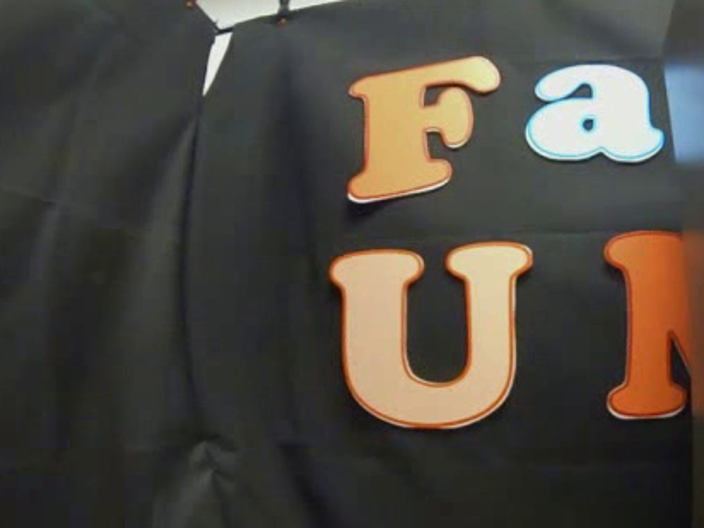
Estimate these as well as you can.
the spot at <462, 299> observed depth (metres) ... 0.818
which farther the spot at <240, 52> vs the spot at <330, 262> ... spot at <240, 52>
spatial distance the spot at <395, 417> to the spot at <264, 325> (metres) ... 0.306
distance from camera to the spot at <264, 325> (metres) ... 0.967
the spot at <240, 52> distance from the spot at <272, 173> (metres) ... 0.366
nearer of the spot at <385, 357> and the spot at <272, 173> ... spot at <385, 357>
